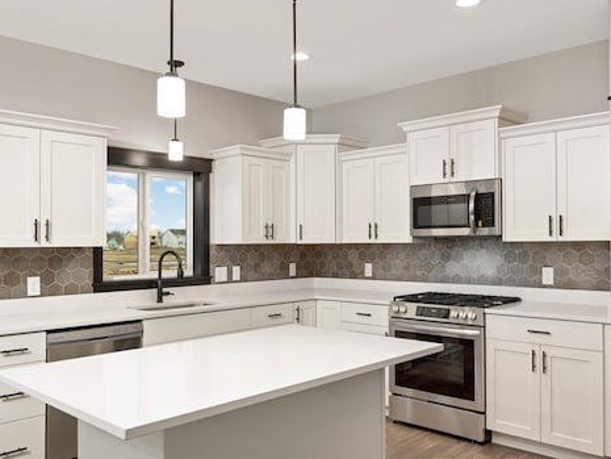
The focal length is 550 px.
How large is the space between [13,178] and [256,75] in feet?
6.89

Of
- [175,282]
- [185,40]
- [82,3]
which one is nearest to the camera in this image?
[82,3]

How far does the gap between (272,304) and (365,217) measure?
1.15 m

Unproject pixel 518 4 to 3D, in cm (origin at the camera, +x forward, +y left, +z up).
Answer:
(328, -125, 132)

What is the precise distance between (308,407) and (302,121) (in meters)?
1.23

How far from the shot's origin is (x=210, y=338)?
276 cm

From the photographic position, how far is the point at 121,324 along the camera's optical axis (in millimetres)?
3526

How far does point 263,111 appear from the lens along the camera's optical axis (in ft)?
17.6

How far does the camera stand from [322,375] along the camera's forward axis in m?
2.00

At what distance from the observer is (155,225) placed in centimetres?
467

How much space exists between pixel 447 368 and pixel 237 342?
1928 mm

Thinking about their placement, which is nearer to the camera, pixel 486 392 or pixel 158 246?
pixel 486 392

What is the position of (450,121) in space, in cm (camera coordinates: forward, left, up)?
(421, -110, 81)

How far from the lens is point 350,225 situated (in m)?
4.98

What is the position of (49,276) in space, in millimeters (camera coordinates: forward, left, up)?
(3822, 1755, -326)

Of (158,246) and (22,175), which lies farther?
(158,246)

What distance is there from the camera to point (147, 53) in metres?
4.06

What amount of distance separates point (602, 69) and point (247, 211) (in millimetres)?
2863

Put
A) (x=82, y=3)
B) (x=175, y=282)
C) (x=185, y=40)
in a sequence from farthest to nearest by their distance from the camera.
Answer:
(x=175, y=282), (x=185, y=40), (x=82, y=3)

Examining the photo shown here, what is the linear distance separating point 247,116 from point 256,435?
364cm

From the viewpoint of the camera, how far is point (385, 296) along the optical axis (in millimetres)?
4735

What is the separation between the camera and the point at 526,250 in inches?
165

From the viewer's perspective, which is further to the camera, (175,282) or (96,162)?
(175,282)
